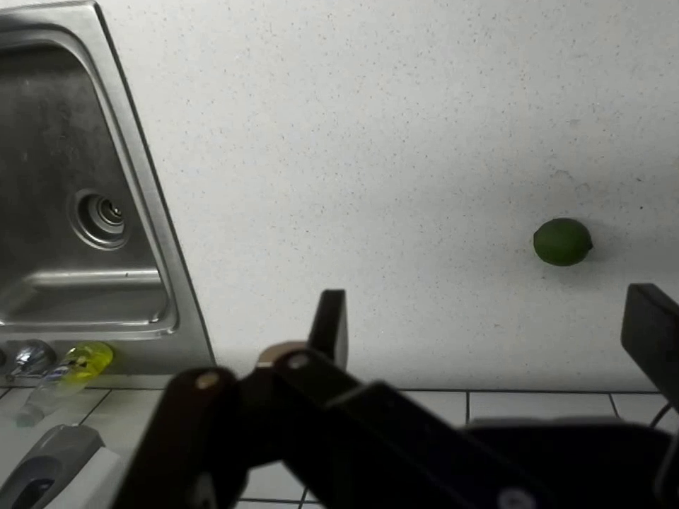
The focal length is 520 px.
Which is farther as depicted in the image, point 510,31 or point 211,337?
point 211,337

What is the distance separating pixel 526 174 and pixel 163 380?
26.18 inches

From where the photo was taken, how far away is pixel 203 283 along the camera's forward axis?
2.580 feet

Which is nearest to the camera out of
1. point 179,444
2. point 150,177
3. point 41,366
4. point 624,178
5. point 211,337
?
point 179,444

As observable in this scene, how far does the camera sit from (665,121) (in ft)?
1.772

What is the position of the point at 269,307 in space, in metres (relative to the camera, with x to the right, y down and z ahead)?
(-0.102, 0.078, 0.779)

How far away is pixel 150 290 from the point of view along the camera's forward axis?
3.030 ft

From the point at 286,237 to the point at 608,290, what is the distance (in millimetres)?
436

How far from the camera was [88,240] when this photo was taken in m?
0.964

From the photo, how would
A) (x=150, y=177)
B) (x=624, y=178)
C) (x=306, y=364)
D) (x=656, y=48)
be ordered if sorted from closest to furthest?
(x=306, y=364) → (x=656, y=48) → (x=624, y=178) → (x=150, y=177)

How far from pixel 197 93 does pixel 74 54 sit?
18.2cm

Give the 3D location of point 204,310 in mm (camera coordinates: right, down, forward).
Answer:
(-204, 85, 810)

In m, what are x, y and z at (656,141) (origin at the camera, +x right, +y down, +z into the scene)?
(0.358, -0.128, 0.551)

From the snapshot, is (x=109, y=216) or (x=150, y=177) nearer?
(x=150, y=177)

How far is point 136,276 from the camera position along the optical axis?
944 mm

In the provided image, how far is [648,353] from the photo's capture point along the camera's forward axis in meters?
0.139

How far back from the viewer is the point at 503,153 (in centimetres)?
59.8

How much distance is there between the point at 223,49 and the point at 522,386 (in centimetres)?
61.0

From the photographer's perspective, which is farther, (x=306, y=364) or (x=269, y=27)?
(x=269, y=27)

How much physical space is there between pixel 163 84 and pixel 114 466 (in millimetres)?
469

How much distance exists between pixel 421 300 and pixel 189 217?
0.341 meters

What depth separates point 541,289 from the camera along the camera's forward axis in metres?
0.668

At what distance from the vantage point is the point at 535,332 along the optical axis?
0.699m
